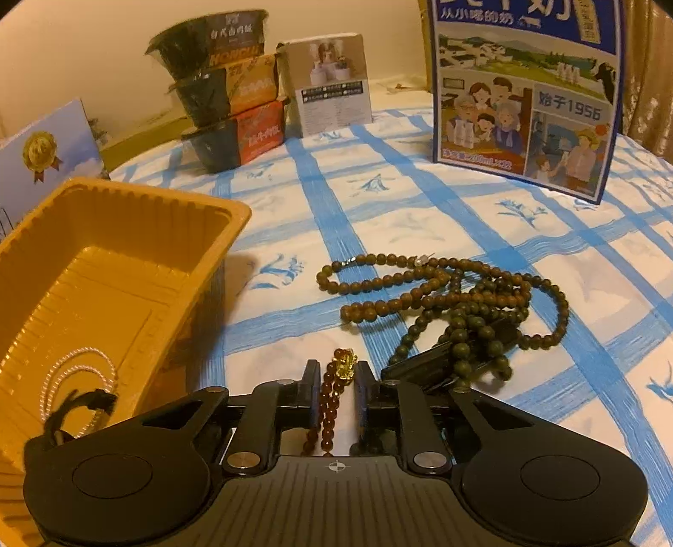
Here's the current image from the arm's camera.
Quick one: how much further out is the blue-checked cloth at (422, 202) than point (181, 211)?
Answer: About 7.4 centimeters.
If I'm looking through this camera, how far away is the blue carton at (524, 91)?
Answer: About 25.8 centimeters.
Next, the distance between point (388, 164) and the blue-checked cloth at (422, 202).
Answer: About 10.7 centimeters.
How far into the scene is point (555, 159), counting from the camera?
Answer: About 28.2 centimeters.
How far are the blue carton at (524, 91) and the pearls at (78, 380) from each other?
Answer: About 48.3 centimeters.
